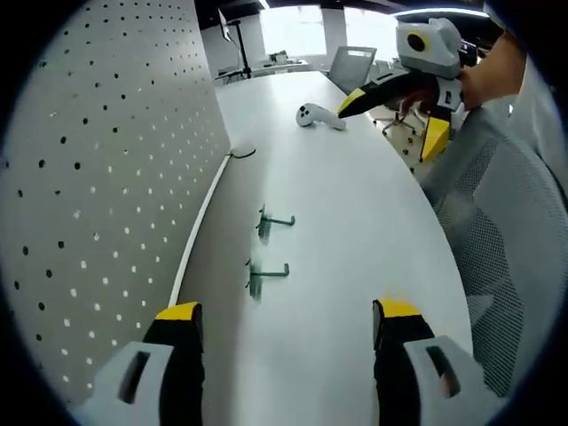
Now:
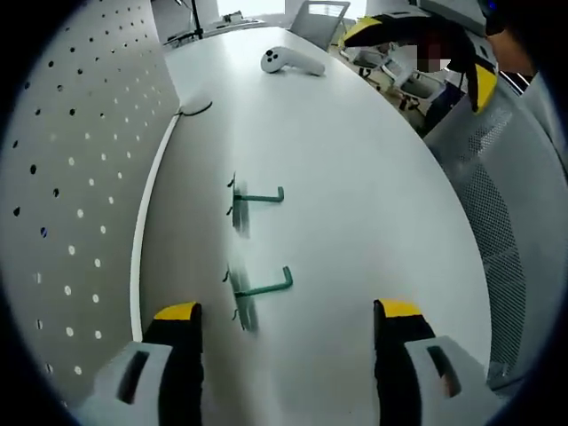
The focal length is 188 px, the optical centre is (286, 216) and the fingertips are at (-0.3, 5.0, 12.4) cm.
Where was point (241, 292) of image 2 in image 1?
[255, 272]
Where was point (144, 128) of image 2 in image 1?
[193, 159]
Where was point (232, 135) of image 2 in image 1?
[268, 177]
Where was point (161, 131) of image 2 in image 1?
[215, 167]
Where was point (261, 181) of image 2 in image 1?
[282, 211]
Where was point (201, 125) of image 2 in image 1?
[246, 167]
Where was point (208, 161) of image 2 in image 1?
[248, 195]
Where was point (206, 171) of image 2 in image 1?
[245, 203]
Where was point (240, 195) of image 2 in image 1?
[266, 218]
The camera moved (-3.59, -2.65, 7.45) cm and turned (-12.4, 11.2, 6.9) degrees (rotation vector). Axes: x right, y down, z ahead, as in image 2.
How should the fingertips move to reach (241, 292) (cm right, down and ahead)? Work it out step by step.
Match in image 1: (255, 272)
Lens distortion: small
Without the rotation = (255, 272) rotated by (12.4, -11.2, -6.9) degrees = (222, 237)
Disparity in y = 237 − 292 = -55 px
Pixels from centre = 237 − 216 = 21 px
Depth = (focal length × move down − pixels from centre × move ahead) / disparity = (188 × (-2.65) − 21 × 7.45) / (-55) = (-498.2 − 156.45) / (-55) = -654.65 / (-55) = 11.9 cm
Right of the camera ≈ -3.1 cm
Down from the camera ≈ 5.2 cm
Offset = (right, down, depth) − fingertips = (-3.1, 5.2, 11.9) − (-0.3, 5.0, 12.4) = (-2.8, 0.2, -0.5) cm
Between the fingers? maybe
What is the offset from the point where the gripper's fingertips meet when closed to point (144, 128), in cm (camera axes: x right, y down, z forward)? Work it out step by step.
Match in image 1: (193, 159)
Lens distortion: too large to triangulate
Depth by eye ≈ 14.6 cm
Right of the camera ≈ -15.8 cm
Down from the camera ≈ -9.8 cm
Offset = (right, down, depth) − fingertips = (-15.8, -9.8, 14.6) − (-0.3, 5.0, 12.4) = (-15.5, -14.8, 2.2) cm
Between the fingers? no
